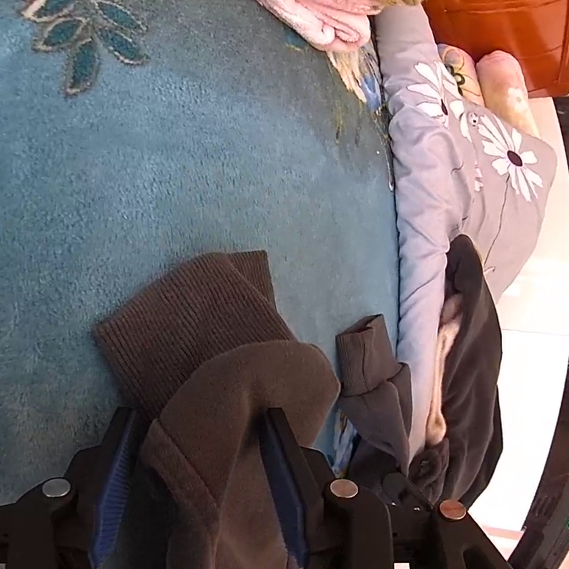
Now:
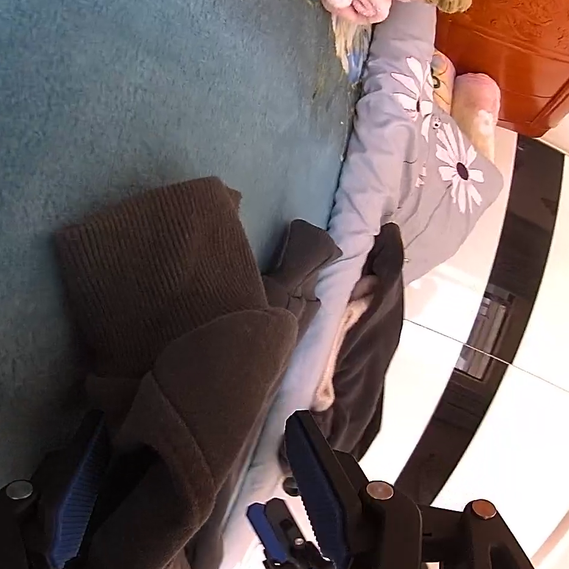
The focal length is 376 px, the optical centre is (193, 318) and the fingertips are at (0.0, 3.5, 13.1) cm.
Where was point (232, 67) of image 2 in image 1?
[239, 137]
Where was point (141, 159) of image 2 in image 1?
[174, 240]
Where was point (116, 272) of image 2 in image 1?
[145, 342]
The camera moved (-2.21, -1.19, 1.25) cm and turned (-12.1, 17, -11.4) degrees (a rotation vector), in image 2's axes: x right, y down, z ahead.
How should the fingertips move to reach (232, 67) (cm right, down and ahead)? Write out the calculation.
In image 1: (239, 137)
Lens distortion: large, but it has little effect on this depth
Corrected for the turn = (239, 137) rotated by (12.1, -17, 11.4) degrees = (174, 32)
Shift in x = 174 - 232 = -58 px
Pixels from centre = 174 - 193 = -19 px
Depth = (focal length * move right - pixels from centre * move ahead) / shift = (376 * (-2.21) - (-19) * 1.25) / (-58) = (-830.96 - (-23.75)) / (-58) = -807.21 / (-58) = 13.9 cm
Right of the camera ~ 1.7 cm
Down from the camera ~ -11.1 cm
From the fingertips = (right, down, depth) - fingertips = (1.7, -11.1, 13.9) - (0.0, 3.5, 13.1) = (1.7, -14.6, 0.8) cm
Between the fingers? no
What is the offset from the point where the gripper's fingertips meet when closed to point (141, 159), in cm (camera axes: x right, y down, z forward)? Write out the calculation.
In image 1: (174, 240)
Lens distortion: large, but it has little effect on this depth
Corrected for the turn = (174, 240) rotated by (12.1, -17, 11.4) degrees = (79, 130)
Shift in x = 79 - 141 = -62 px
Pixels from centre = 79 - 193 = -114 px
Depth = (focal length * move right - pixels from centre * move ahead) / shift = (376 * (-2.21) - (-114) * 1.25) / (-62) = (-830.96 - (-142.5)) / (-62) = -688.46 / (-62) = 11.1 cm
Right of the camera ~ -1.7 cm
Down from the camera ~ -5.0 cm
From the fingertips = (right, down, depth) - fingertips = (-1.7, -5.0, 11.1) - (0.0, 3.5, 13.1) = (-1.7, -8.5, -2.0) cm
Between the fingers? no
